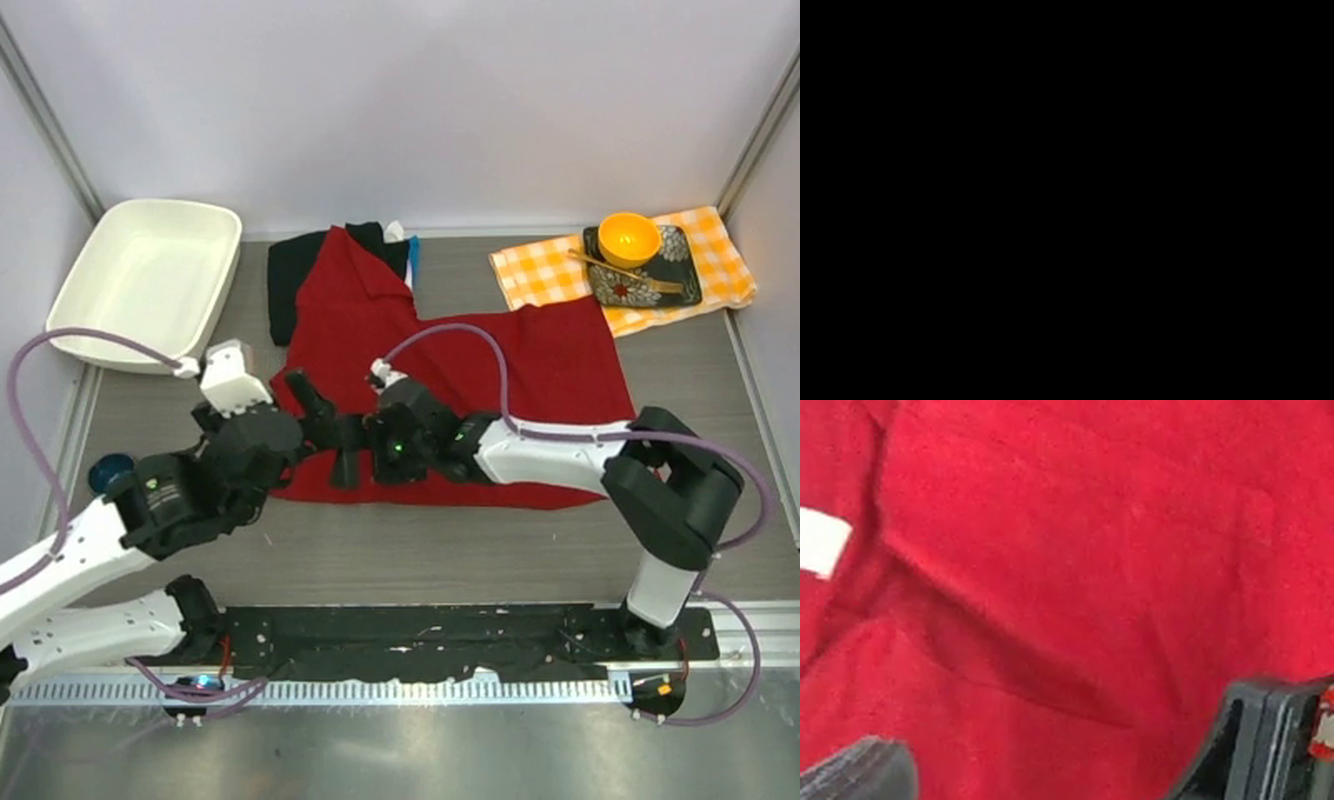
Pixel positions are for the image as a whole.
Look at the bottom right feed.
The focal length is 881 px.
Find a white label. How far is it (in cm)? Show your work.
Location: (814, 539)
Edges: (802, 571), (821, 513)
Size in the image = √((821 − 802)² + (571 − 513)²) = 61 px
Actual size ≈ 2.5 cm
Depth = focal length × actual size ÷ size in the image = 881 × 2.5 ÷ 61 = 36.1 cm
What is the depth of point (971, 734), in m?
0.365
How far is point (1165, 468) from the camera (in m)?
0.424
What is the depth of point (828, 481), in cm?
35.7
